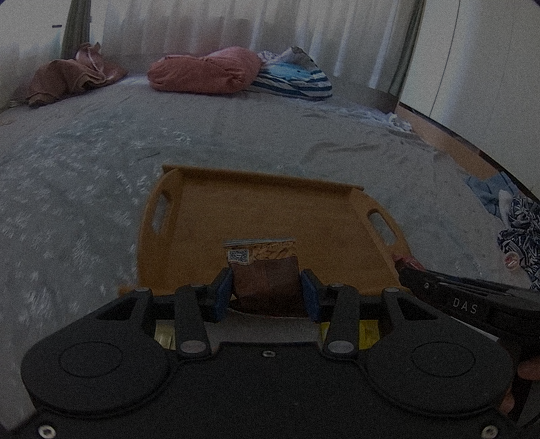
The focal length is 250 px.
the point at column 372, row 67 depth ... 59.5 inches
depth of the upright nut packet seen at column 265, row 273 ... 5.9 inches
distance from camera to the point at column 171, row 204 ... 13.3 inches
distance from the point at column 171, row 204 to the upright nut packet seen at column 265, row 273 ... 9.3 inches
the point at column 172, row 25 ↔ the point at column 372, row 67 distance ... 55.8 inches
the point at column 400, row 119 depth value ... 49.5 inches
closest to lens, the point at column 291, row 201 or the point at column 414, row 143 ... The point at column 291, row 201
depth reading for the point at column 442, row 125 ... 44.1 inches
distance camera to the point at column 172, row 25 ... 46.8 inches
